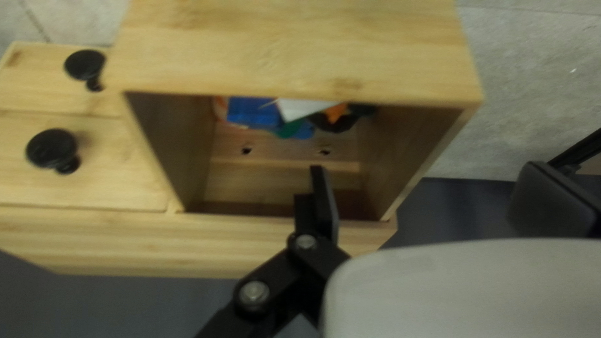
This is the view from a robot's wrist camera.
Give the depth of the surface at column 200, row 217 relative to the camera.
The photo places the surface at column 200, row 217 at a depth of 24.1cm.
Give the depth of the surface at column 95, row 244 relative to the camera.
The photo places the surface at column 95, row 244 at a depth of 28.9cm.
Give the depth of the surface at column 176, row 40 relative to the camera.
The photo places the surface at column 176, row 40 at a depth of 14.2cm.
Give the depth of the surface at column 243, row 122 relative to the camera.
The photo places the surface at column 243, row 122 at a depth of 25.2cm.
Give the depth of the surface at column 36, row 278 relative to the camera.
The photo places the surface at column 36, row 278 at a depth of 49.7cm.
